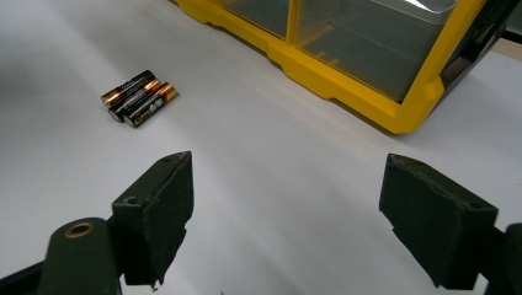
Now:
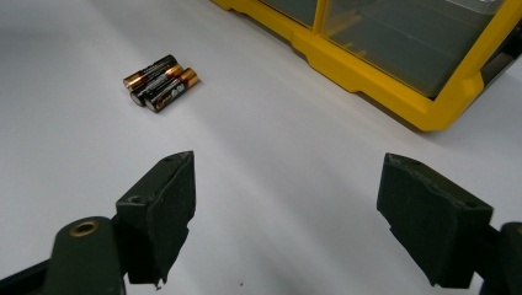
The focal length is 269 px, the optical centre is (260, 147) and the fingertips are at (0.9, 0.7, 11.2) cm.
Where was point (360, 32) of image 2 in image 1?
[331, 41]
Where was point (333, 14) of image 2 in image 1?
[304, 24]
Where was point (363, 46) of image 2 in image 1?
[335, 54]
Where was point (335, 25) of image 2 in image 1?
[307, 35]
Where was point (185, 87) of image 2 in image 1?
[163, 101]
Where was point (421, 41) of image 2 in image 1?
[386, 48]
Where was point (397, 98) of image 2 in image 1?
[368, 104]
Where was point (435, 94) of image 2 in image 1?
[402, 98]
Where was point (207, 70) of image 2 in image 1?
[184, 83]
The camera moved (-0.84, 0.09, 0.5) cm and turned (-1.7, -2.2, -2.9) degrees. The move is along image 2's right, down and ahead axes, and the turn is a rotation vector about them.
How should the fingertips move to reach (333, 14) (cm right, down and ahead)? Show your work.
Match in image 1: (304, 24)
Lens distortion: small
With the camera's turn undone = (304, 24) rotated by (1.7, 2.2, 2.9) degrees = (322, 16)
Shift in x = 322 - 333 = -11 px
Pixels from centre = 322 - 260 = 62 px
Depth = (focal length * move right - pixels from centre * move ahead) / shift = (269 * (-0.84) - 62 * 0.5) / (-11) = (-225.96 - 31) / (-11) = -256.96 / (-11) = 23.4 cm
Right of the camera = (x - centre x) * depth / focal length = (333 - 260) * 23.4 / 269 = 6.4 cm
Down from the camera = (y - centre y) * depth / focal length = (14 - 147) * 23.4 / 269 = -11.6 cm
Offset = (right, down, depth) - fingertips = (6.4, -11.6, 23.4) - (0.9, 0.7, 11.2) = (5.5, -12.3, 12.2) cm
Between the fingers? no
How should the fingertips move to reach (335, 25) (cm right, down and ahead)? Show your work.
Match in image 1: (307, 35)
Lens distortion: small
With the camera's turn undone = (307, 35) rotated by (1.7, 2.2, 2.9) degrees = (324, 27)
Shift in x = 324 - 335 = -11 px
Pixels from centre = 324 - 260 = 64 px
Depth = (focal length * move right - pixels from centre * move ahead) / shift = (269 * (-0.84) - 64 * 0.5) / (-11) = (-225.96 - 32) / (-11) = -257.96 / (-11) = 23.5 cm
Right of the camera = (x - centre x) * depth / focal length = (335 - 260) * 23.5 / 269 = 6.6 cm
Down from the camera = (y - centre y) * depth / focal length = (25 - 147) * 23.5 / 269 = -10.7 cm
Offset = (right, down, depth) - fingertips = (6.6, -10.7, 23.5) - (0.9, 0.7, 11.2) = (5.7, -11.4, 12.3) cm
Between the fingers? no
